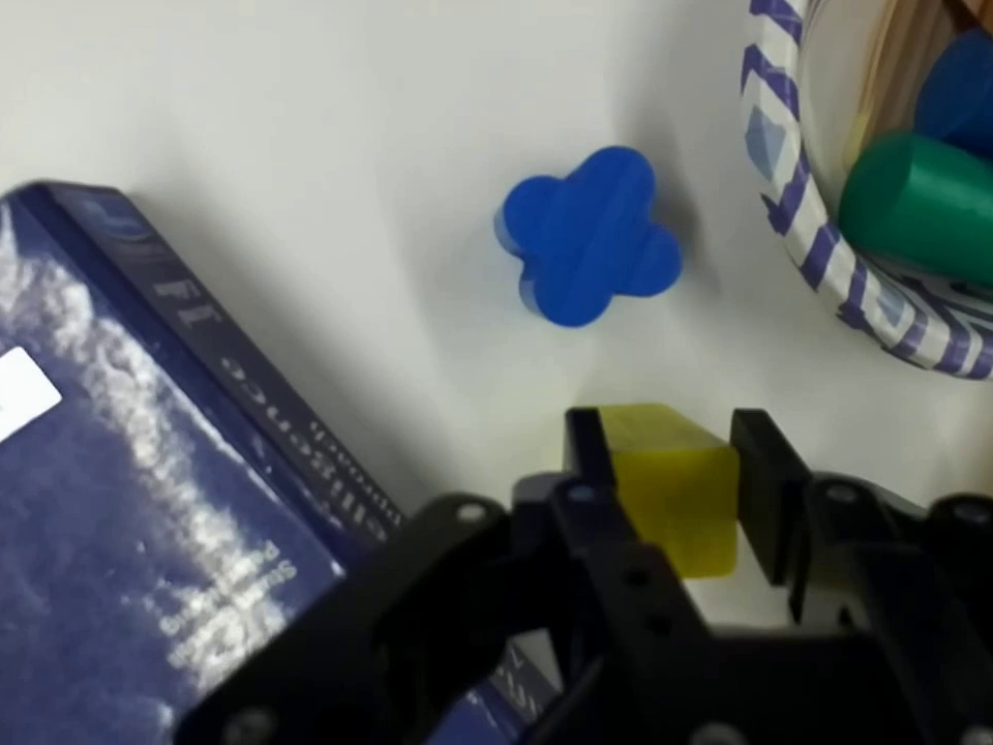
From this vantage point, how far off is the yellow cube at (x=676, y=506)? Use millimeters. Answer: I'd estimate 162 millimeters.
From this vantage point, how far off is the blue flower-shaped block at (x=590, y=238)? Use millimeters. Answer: I'd estimate 179 millimeters.
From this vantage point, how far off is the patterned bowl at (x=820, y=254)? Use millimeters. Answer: I'd estimate 187 millimeters.
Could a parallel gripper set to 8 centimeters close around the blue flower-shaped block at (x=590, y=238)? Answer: yep
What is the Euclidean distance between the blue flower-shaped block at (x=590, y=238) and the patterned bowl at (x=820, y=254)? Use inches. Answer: ~2.3 inches
